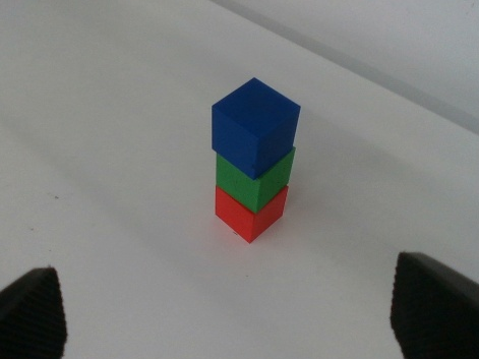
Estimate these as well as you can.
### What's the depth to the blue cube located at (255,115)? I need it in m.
0.35 m

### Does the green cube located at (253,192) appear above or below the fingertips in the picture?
above

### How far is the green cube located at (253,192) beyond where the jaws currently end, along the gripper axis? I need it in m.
0.26 m

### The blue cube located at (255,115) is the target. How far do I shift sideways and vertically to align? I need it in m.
right 0.03 m; up 0.00 m

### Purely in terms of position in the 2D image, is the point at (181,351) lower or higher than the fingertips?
lower

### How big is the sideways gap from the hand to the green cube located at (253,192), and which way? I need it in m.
right 0.03 m

